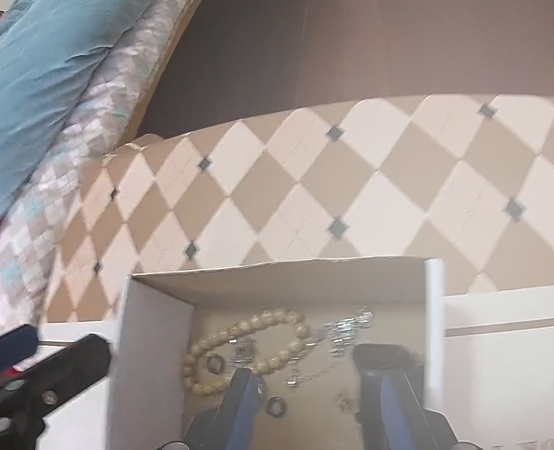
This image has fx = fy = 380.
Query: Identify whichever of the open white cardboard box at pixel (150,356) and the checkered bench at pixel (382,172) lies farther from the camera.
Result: The checkered bench
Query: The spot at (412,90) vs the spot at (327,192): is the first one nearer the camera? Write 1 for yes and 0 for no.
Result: 0
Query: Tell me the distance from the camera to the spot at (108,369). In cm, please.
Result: 13.9 cm
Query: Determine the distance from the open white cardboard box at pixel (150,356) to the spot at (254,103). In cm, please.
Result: 94.1 cm
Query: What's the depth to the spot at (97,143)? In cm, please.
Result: 50.0 cm
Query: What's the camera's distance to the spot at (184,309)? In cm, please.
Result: 26.5 cm
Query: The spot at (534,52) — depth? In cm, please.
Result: 77.8 cm
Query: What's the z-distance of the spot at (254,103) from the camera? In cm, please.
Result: 105.9 cm
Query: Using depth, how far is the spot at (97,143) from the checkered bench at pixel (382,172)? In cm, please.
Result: 42.1 cm
